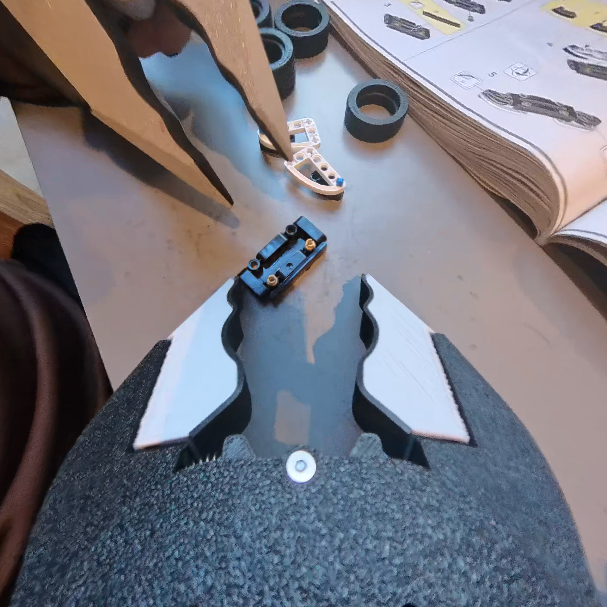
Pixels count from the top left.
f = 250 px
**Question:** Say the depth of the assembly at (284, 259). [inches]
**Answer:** 6.2

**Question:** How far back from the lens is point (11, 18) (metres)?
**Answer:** 0.091

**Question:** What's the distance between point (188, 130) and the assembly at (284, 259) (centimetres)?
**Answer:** 12.9

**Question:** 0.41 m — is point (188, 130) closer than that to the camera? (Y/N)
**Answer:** Y

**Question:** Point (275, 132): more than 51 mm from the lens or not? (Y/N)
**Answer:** Y

